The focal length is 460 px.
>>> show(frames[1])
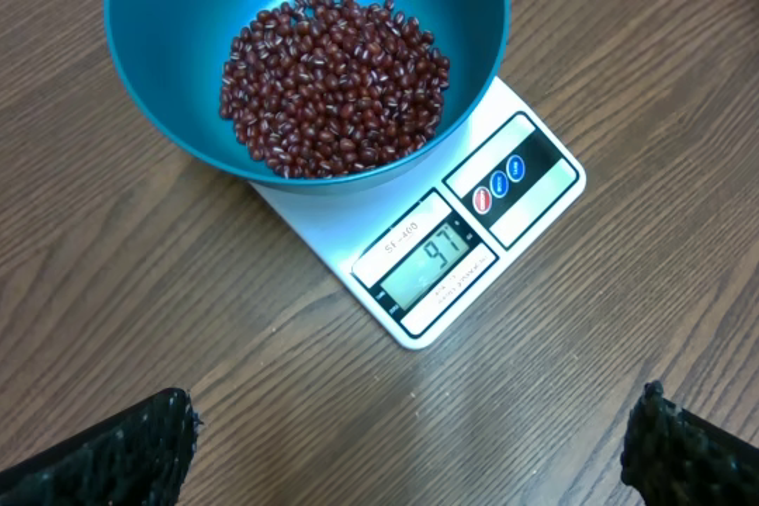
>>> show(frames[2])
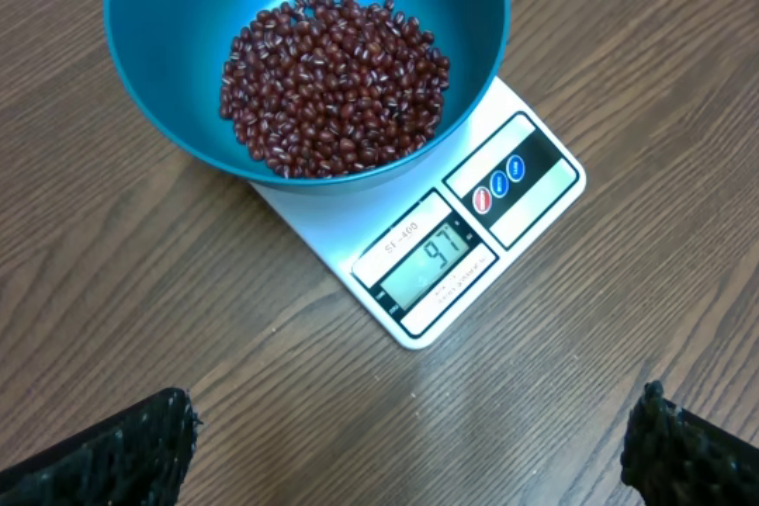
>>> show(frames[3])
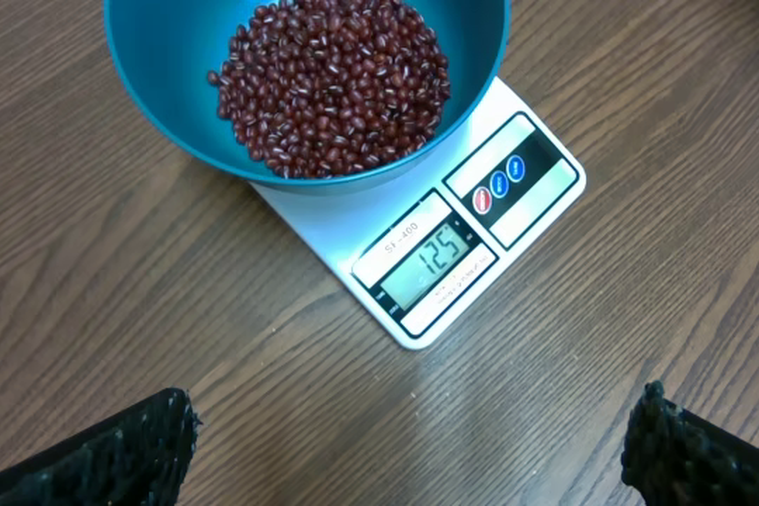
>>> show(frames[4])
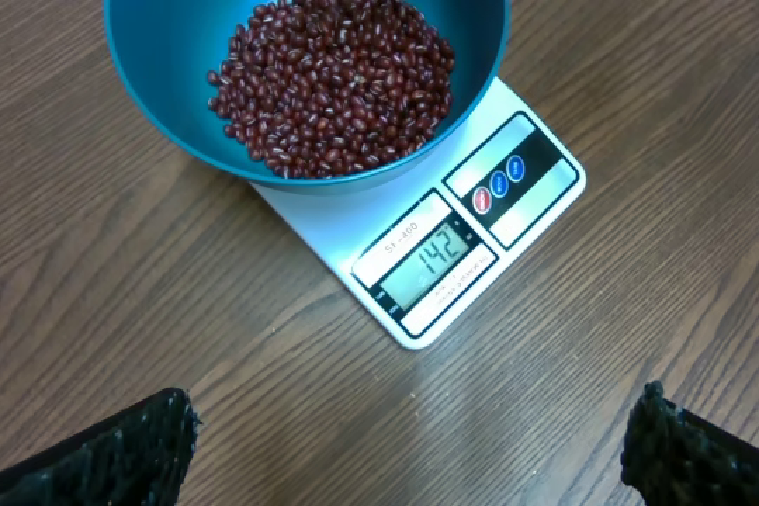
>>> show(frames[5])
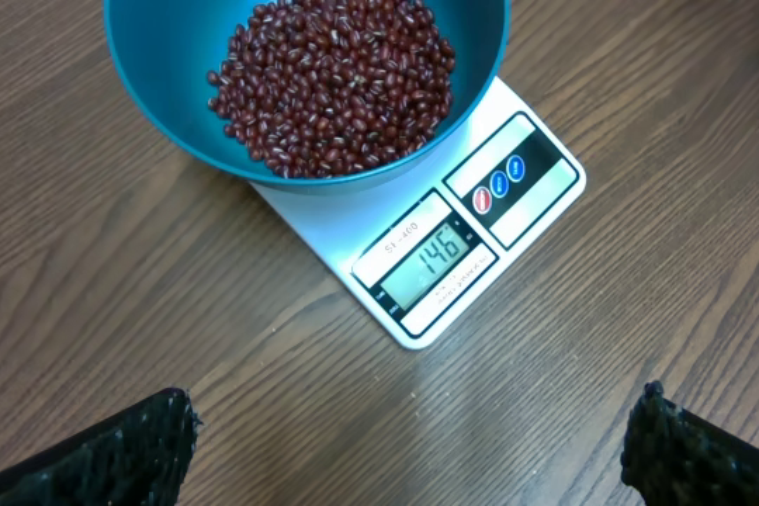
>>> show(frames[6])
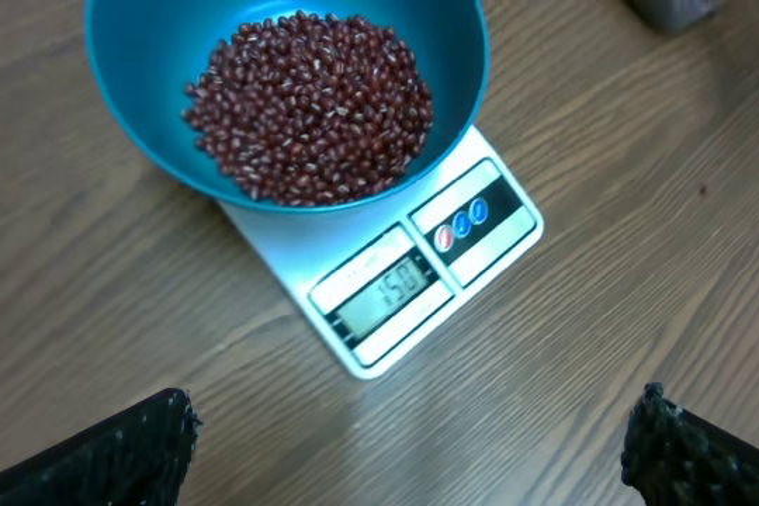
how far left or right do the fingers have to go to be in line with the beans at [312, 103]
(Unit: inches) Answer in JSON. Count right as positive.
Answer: {"right_in": -2.1}
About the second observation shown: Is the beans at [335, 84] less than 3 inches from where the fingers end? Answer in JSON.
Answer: {"answer": false}
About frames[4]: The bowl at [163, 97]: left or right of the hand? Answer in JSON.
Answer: {"answer": "left"}
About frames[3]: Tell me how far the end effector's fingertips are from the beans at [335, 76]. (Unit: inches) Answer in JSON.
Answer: {"answer_in": 7.5}
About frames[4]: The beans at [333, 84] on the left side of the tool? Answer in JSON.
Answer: {"answer": true}
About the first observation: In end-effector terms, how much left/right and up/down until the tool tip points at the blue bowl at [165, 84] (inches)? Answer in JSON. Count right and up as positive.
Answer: {"right_in": -4.4, "up_in": 2.0}
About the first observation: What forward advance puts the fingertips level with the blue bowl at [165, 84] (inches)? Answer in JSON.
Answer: {"answer_in": 5.7}
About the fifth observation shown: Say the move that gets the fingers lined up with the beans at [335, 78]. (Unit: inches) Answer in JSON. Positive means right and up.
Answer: {"right_in": -1.6, "up_in": 2.0}
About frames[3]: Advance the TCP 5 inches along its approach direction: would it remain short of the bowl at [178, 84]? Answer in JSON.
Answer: {"answer": true}
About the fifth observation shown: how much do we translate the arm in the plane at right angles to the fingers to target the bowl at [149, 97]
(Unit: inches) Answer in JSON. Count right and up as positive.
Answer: {"right_in": -4.3, "up_in": 1.9}
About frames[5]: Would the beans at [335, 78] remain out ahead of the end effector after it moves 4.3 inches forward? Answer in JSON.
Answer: {"answer": true}
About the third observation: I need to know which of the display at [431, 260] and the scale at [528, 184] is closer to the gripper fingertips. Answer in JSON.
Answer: {"answer": "display"}
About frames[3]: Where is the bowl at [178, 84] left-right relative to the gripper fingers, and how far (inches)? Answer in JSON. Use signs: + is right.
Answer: {"right_in": -4.5}
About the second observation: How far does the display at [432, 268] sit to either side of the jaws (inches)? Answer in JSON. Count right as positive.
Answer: {"right_in": 0.3}
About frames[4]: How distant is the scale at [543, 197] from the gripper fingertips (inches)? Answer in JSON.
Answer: {"answer_in": 8.0}
